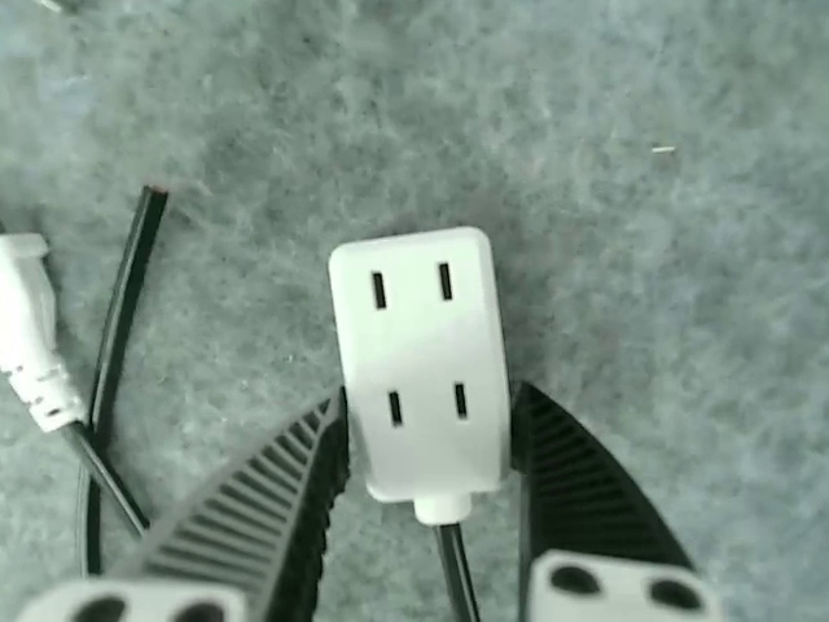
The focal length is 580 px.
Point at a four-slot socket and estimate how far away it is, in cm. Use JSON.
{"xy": [415, 325], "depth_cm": 10.4}
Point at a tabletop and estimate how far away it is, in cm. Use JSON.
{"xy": [648, 195], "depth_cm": 12.2}
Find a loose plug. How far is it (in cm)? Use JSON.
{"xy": [26, 325], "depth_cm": 12.6}
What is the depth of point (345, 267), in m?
0.10
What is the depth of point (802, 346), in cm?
12.8
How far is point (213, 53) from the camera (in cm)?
11.7
